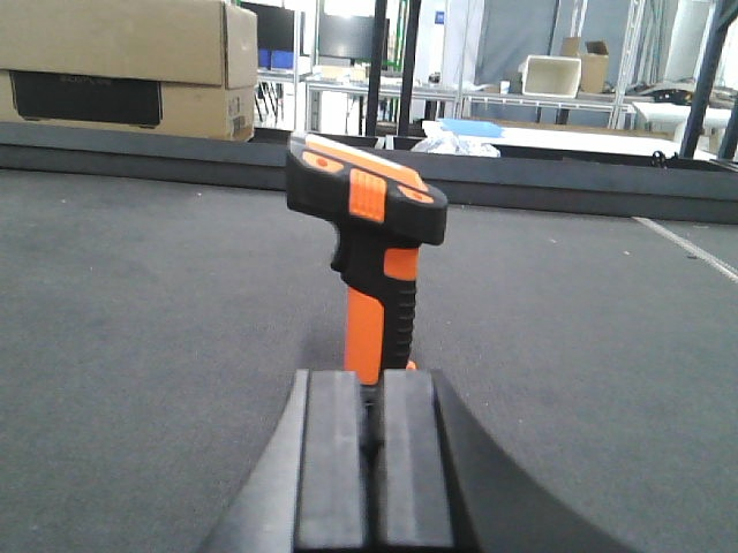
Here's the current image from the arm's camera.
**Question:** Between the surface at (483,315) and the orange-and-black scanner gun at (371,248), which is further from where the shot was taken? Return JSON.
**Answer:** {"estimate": "surface at (483,315)"}

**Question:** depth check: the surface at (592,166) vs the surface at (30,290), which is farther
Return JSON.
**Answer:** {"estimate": "surface at (592,166)"}

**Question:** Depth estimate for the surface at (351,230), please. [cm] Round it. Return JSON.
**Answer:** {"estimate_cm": 34}

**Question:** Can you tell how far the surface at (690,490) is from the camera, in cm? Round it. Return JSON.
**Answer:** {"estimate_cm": 35}

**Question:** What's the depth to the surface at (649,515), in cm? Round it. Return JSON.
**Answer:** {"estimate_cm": 32}

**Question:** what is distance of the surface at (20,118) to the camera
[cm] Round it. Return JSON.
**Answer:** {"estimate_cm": 98}

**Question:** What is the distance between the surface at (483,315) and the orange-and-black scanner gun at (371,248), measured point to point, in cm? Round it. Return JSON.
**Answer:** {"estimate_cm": 25}

